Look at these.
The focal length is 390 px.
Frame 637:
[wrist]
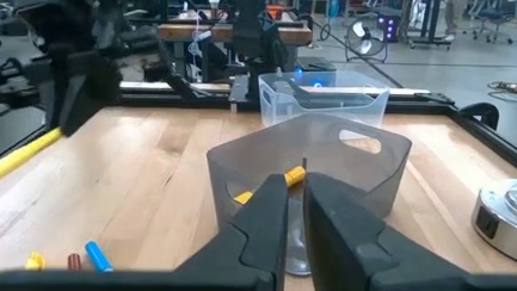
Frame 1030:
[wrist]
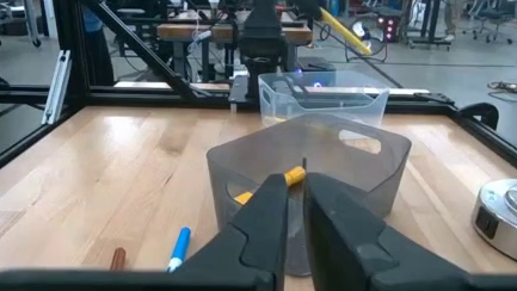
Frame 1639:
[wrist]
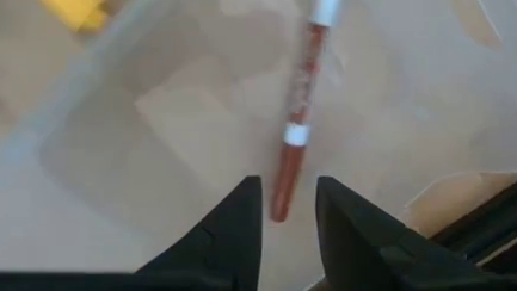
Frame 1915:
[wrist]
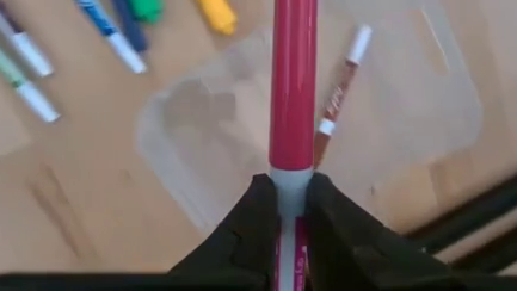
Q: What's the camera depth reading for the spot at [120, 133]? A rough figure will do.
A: about 25cm
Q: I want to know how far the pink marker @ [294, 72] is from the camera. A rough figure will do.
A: about 9cm
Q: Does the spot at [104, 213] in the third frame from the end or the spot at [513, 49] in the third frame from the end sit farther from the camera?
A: the spot at [513, 49] in the third frame from the end
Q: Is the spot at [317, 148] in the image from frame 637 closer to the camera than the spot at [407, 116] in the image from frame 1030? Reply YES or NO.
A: YES
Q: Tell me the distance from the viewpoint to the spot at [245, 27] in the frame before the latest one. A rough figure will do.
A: about 18cm
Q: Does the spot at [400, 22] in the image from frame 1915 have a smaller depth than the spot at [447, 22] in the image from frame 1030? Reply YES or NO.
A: YES
